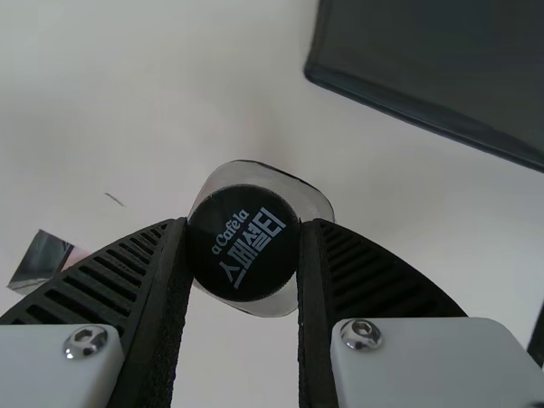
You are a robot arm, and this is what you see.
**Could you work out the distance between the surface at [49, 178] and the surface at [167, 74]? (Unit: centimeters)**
Just about 15.2 centimeters.

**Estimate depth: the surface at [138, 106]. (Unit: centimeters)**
34.6 centimeters from the camera.

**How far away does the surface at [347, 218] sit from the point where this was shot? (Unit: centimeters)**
Approximately 32.9 centimeters.

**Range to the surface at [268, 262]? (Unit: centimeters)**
11.5 centimeters from the camera.

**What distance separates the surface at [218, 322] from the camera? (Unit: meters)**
It's about 0.318 meters away.

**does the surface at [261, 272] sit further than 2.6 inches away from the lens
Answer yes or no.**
Yes

